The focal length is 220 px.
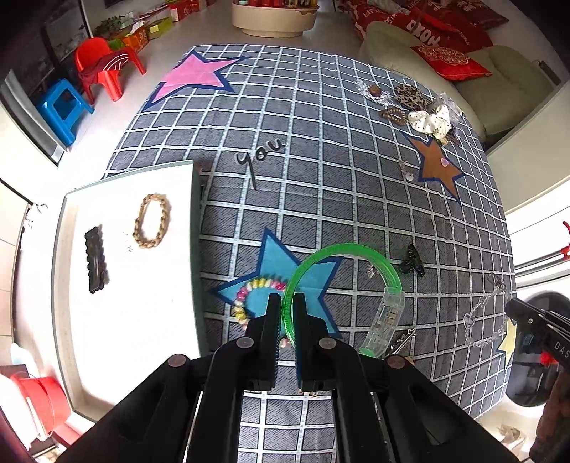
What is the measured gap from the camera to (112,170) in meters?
0.23

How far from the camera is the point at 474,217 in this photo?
28.6cm

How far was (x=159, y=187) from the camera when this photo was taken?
8.76 inches

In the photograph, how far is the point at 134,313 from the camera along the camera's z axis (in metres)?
0.18

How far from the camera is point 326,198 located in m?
0.25

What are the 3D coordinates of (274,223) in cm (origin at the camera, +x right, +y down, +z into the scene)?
(-1.4, -2.2, 23.5)

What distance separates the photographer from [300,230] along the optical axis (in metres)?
0.24

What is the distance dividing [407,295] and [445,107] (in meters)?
0.35

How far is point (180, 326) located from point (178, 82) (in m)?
0.41

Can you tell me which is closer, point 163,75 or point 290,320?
point 290,320

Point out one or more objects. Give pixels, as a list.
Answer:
- green bangle (341,284)
- white tray (67,284)

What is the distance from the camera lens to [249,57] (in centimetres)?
33.2

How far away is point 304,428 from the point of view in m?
0.18

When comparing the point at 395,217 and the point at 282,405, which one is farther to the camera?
the point at 395,217

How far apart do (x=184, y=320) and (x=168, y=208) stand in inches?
4.80

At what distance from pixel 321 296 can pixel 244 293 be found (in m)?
0.08

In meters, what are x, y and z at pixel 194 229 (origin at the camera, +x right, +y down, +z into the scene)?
(-0.089, -0.013, 0.196)

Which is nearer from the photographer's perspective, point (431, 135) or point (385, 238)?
point (385, 238)
